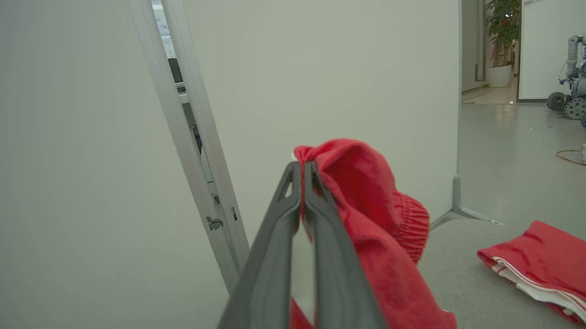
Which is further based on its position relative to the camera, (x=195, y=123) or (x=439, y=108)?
(x=439, y=108)

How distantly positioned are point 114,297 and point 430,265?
64.1 centimetres

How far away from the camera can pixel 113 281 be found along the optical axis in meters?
0.423

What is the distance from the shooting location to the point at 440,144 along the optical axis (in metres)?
0.870

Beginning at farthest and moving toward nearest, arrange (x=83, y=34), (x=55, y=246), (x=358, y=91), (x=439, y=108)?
(x=439, y=108) > (x=358, y=91) > (x=55, y=246) > (x=83, y=34)

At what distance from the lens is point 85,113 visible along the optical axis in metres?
0.363

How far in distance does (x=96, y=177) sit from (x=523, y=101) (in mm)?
3954

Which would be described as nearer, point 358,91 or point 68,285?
point 68,285

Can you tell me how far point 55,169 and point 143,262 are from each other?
0.773ft

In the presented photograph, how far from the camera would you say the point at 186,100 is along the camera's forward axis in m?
0.433

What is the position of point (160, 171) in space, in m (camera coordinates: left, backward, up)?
(0.258, -0.433, -0.029)

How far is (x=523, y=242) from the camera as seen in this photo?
15.59 inches

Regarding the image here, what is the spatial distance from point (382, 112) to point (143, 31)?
2.044ft

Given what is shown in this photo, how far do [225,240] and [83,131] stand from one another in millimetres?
347

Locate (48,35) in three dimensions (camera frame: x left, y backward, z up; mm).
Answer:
(383, -323, 190)

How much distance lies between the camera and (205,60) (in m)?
0.435

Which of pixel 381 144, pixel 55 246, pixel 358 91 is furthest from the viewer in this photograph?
pixel 381 144

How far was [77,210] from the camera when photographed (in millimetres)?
379

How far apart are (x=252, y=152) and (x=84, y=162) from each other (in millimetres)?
303

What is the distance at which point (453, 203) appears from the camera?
39.54 inches

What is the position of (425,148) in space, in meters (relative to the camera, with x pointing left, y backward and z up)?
(-0.499, -0.828, 0.031)

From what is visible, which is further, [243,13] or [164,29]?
[243,13]

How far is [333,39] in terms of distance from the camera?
561mm
